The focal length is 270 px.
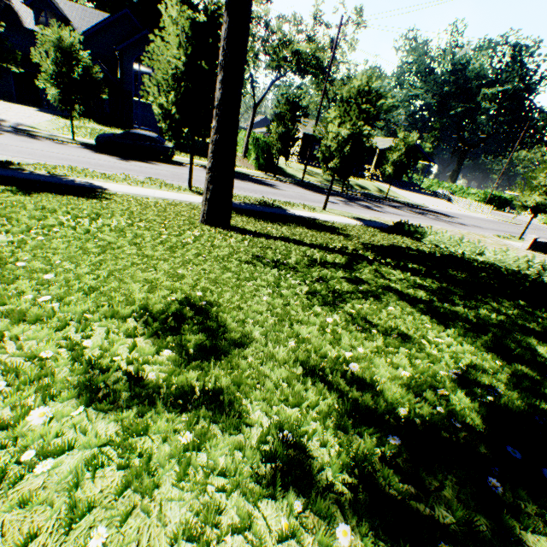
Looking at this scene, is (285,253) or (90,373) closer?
(90,373)

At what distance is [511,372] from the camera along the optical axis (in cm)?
270

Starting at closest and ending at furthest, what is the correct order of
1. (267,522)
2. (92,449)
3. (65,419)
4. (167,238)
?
(267,522), (92,449), (65,419), (167,238)

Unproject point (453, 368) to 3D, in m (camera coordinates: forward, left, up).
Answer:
(2.57, -1.69, -0.90)

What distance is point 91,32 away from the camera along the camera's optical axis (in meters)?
28.8

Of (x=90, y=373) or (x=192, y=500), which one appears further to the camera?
(x=90, y=373)

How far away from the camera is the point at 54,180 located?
9.45 m

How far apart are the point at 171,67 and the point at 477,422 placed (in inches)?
501

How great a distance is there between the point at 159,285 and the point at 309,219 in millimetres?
9988

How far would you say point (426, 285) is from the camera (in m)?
4.80

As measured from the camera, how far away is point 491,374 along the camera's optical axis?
259 centimetres

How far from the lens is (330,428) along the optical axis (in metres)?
1.71

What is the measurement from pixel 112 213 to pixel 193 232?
2.16 m

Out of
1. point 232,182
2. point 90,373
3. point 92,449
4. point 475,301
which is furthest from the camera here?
point 232,182

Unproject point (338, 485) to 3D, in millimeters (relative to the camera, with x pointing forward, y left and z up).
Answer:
(1473, -347, -1139)

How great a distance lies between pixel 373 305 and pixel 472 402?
1577 millimetres

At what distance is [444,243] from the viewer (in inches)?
434

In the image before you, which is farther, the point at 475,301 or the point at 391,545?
the point at 475,301

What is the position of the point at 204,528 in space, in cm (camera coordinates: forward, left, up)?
(121, 30, -113)

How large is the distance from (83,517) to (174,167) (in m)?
19.7

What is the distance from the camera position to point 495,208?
193 ft

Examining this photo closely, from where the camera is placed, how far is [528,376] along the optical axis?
8.70 ft

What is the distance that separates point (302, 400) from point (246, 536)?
2.65ft
